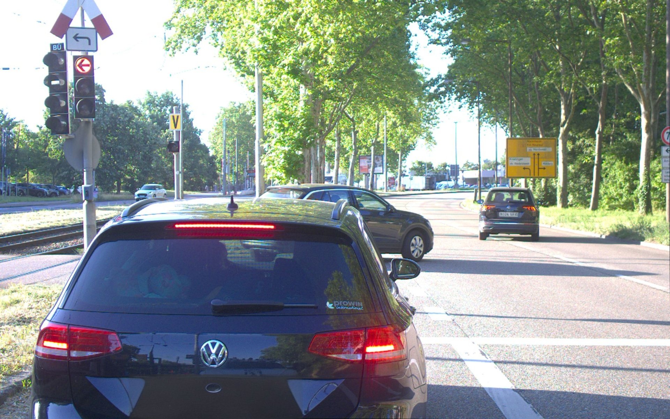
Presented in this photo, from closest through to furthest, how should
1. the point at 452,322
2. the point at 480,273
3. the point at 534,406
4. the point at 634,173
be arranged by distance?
1. the point at 534,406
2. the point at 452,322
3. the point at 480,273
4. the point at 634,173

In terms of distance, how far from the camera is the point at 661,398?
881cm

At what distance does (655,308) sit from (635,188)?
59.8 meters

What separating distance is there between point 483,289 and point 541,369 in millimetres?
7870

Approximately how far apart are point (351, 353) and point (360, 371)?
8cm

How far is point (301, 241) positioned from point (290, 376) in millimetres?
566

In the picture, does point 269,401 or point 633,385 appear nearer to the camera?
point 269,401

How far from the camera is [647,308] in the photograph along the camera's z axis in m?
15.5

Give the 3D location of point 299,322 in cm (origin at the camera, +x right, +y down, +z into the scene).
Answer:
(-13, 46, 472)

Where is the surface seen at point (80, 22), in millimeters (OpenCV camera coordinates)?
(-3258, -2333, 15411)

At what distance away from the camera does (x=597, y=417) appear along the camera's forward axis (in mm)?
8046

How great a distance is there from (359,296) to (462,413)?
11.3 ft

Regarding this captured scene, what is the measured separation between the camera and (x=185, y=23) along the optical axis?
208ft

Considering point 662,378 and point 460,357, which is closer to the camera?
point 662,378

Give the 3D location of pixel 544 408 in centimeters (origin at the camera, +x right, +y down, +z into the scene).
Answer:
(149, 142, 842)

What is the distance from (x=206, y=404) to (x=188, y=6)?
2256 inches

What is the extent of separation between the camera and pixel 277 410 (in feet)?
15.6

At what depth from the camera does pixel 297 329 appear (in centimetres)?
478

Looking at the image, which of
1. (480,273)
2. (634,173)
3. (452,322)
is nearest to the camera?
(452,322)

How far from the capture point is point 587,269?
23.2 meters

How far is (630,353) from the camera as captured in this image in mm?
11210

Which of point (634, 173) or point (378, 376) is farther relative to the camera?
point (634, 173)

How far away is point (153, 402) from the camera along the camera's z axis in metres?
4.49
